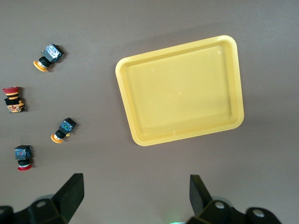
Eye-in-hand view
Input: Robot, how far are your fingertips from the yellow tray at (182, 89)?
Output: The fingertips are 40.5 centimetres from the yellow tray at (182, 89).
